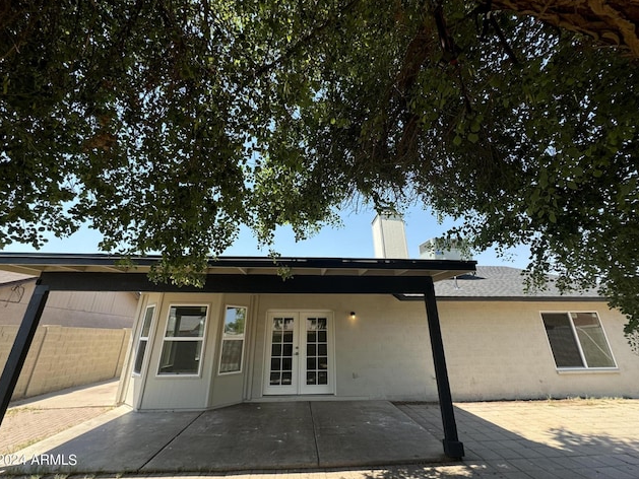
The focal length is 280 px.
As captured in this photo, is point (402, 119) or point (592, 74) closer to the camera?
point (592, 74)

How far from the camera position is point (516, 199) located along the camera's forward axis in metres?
3.05

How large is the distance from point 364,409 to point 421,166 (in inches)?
200

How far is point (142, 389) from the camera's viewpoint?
19.3 ft

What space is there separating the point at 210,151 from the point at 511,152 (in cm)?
343

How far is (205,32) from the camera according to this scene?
2.38 metres

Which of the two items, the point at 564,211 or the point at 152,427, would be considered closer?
the point at 564,211

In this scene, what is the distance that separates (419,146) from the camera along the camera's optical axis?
352 centimetres

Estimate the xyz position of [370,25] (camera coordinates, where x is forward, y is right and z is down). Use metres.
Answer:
(2.65, 0.48, -2.03)

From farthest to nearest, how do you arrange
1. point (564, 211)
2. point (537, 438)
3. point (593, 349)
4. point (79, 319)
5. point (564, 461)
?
point (79, 319), point (593, 349), point (537, 438), point (564, 461), point (564, 211)

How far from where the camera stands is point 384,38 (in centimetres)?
273

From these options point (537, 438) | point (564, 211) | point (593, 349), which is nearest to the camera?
point (564, 211)

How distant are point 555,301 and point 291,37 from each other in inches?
346

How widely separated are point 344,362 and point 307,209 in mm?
4731

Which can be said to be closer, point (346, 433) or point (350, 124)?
point (350, 124)

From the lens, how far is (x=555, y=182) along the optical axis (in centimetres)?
249

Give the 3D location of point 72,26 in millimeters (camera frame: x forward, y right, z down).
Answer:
(2352, -2071, -1787)

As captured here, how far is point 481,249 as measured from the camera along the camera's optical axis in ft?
12.6

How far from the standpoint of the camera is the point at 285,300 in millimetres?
7309

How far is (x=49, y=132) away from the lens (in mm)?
2315

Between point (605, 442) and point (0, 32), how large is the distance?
8.34m

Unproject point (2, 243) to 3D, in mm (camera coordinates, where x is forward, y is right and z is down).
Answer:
(2418, -2723, 29)

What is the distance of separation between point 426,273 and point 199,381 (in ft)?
16.8
